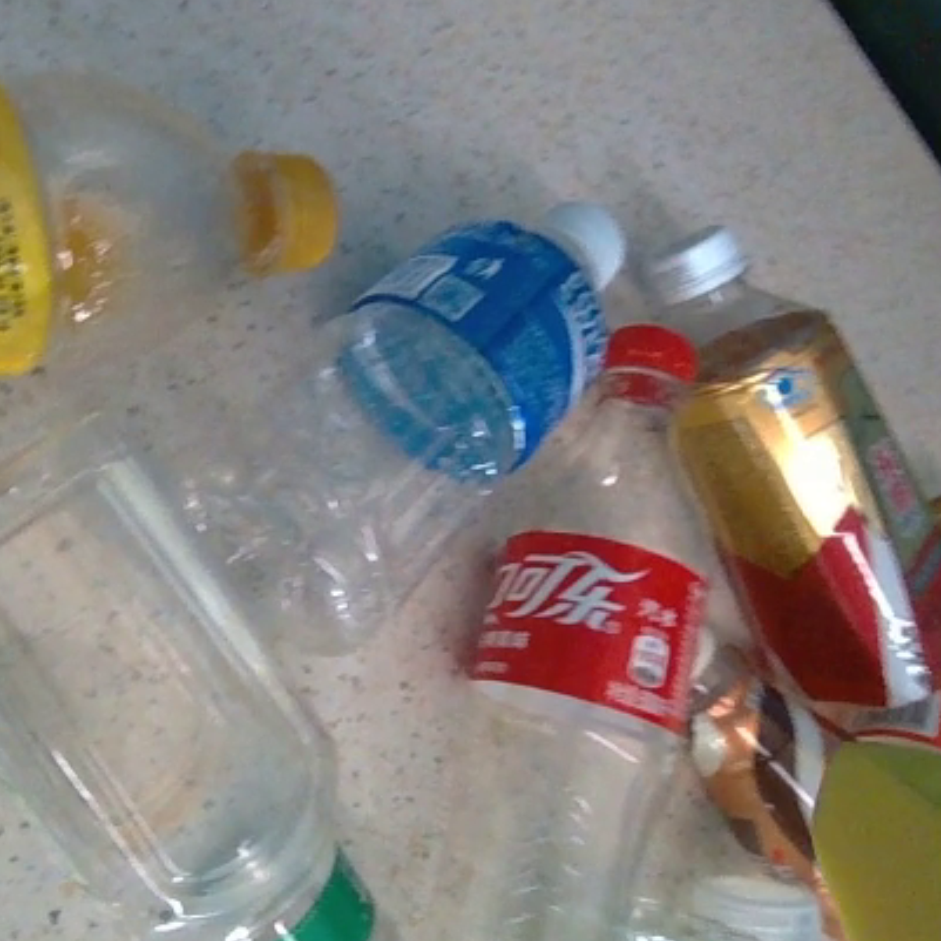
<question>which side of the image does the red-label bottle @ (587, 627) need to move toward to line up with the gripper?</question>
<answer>Left</answer>
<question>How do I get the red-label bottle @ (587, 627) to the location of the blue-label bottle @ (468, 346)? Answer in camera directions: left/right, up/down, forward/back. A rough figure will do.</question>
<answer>Left 4 centimetres, then up 7 centimetres, then back 2 centimetres</answer>
